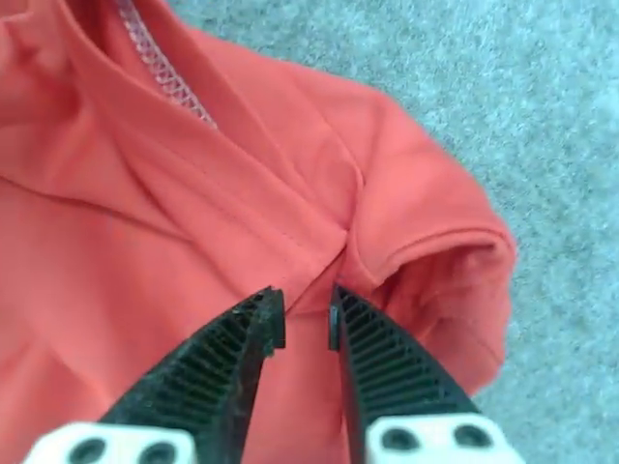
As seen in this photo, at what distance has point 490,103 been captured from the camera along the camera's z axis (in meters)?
0.157

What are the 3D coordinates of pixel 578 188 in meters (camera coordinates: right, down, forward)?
(0.106, -0.015, 0.170)

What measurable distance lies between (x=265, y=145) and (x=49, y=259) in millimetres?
75

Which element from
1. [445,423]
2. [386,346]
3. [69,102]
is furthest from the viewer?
[69,102]

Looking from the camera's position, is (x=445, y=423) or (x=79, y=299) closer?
(x=445, y=423)

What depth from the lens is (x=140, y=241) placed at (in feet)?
0.453

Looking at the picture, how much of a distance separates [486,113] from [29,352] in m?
0.174

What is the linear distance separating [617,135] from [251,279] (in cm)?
14.9

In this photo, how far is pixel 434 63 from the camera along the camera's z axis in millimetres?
151

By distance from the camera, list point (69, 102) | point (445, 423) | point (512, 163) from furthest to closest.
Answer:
point (512, 163)
point (69, 102)
point (445, 423)

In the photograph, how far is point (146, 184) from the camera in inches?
5.14

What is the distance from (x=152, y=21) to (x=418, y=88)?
0.286 ft

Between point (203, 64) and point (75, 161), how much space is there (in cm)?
4.6

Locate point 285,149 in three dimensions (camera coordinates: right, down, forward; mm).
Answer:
(-5, -24, 133)

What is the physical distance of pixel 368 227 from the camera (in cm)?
12.9

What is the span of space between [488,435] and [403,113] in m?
0.098

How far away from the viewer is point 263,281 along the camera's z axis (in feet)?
0.451

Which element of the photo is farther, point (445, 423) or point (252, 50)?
point (252, 50)

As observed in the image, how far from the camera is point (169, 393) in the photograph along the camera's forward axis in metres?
0.086

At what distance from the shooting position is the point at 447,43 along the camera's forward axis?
5.89 inches

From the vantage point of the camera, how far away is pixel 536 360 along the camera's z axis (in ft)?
0.612

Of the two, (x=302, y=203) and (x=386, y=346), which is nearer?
(x=386, y=346)

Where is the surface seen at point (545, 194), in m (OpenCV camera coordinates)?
(0.092, -0.012, 0.169)
